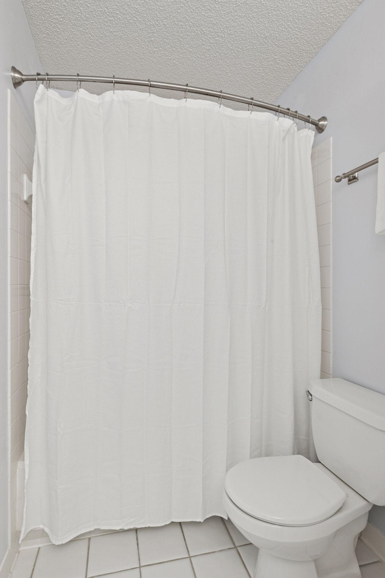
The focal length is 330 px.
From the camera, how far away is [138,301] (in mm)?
1442

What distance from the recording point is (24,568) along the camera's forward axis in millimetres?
1338

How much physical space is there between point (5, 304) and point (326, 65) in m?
1.90

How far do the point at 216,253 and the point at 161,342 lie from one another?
1.55ft

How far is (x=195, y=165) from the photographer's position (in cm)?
149

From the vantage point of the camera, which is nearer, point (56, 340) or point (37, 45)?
point (56, 340)

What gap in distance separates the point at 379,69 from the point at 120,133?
1.13 metres

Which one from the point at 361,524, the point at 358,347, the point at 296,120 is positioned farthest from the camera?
the point at 296,120

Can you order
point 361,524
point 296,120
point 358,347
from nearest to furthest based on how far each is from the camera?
point 361,524, point 358,347, point 296,120

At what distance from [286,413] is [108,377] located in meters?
0.88

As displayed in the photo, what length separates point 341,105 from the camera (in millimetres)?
1612

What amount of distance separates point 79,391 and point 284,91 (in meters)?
2.09

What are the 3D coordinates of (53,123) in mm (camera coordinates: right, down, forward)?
(-576, -683, 1370)

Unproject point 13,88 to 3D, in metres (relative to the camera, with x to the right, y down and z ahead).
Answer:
(-0.73, -0.82, 1.36)

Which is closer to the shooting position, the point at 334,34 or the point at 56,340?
the point at 56,340

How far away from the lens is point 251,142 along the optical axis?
1583mm

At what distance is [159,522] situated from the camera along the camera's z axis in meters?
1.50

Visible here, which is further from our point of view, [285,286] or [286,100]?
[286,100]

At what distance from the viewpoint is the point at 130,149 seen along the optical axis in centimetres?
143

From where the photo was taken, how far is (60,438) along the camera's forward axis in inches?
54.3

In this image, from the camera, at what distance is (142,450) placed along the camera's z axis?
1.47 m

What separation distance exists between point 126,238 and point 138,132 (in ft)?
1.52

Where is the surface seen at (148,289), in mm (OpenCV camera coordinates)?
(-193, 4, 1449)
